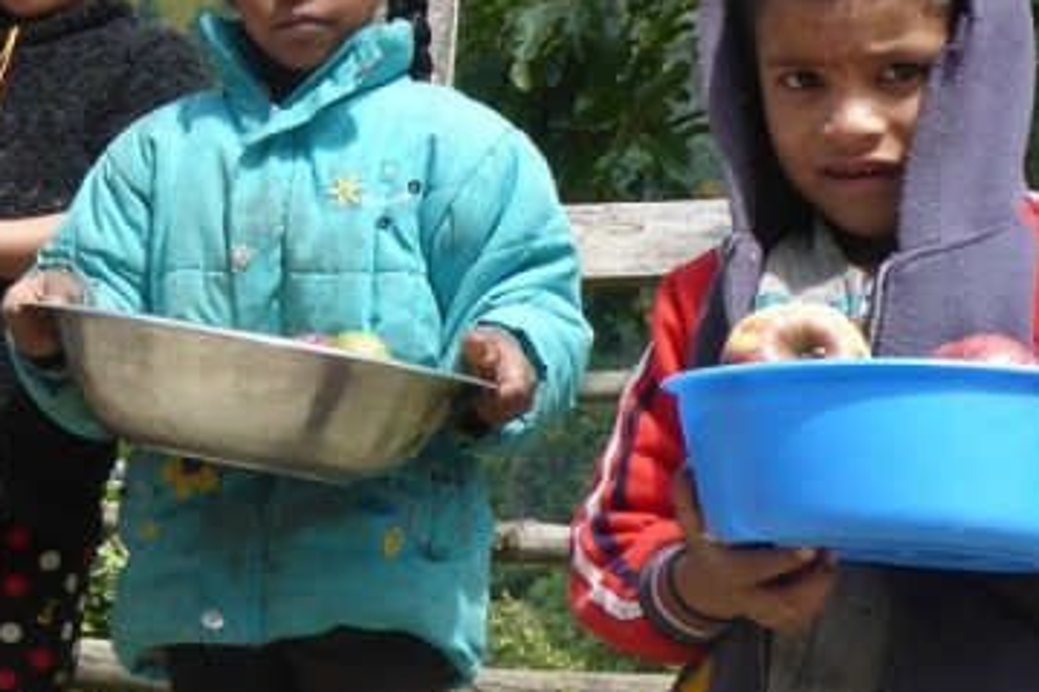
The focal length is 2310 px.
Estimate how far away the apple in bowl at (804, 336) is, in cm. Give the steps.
Endpoints: (722, 352), (869, 347)
Real size ≈ 11.0 cm
Size in pixels = √((869 - 722)² + (352 - 347)²) = 147 px
Distance from the camera = focal length × real size / size in pixels = 2310 × 11.0 / 147 = 172.9 cm
